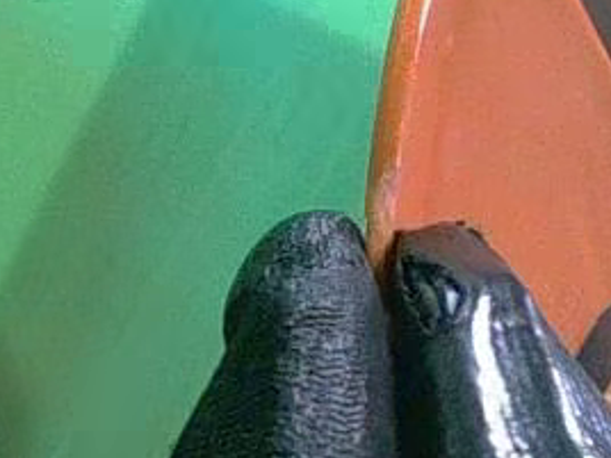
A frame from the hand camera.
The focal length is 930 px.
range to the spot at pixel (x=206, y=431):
6.8cm
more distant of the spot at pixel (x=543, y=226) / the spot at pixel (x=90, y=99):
the spot at pixel (x=90, y=99)
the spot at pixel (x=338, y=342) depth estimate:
7.1cm
